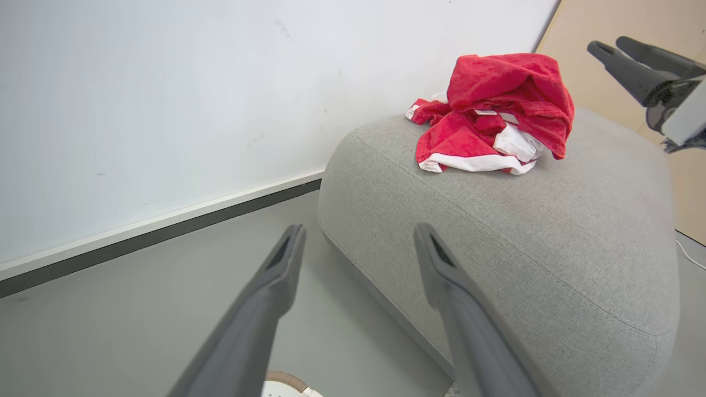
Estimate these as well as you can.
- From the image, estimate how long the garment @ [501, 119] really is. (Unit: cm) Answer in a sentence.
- It measures roughly 25.2 centimetres.
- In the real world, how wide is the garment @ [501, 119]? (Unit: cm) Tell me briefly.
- Probably around 16.3 centimetres.
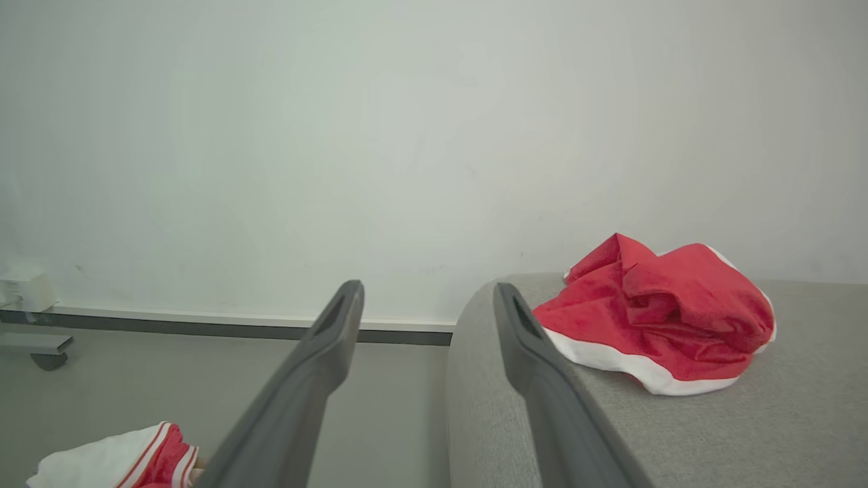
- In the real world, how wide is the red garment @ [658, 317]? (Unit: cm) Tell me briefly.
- Probably around 19.1 centimetres.
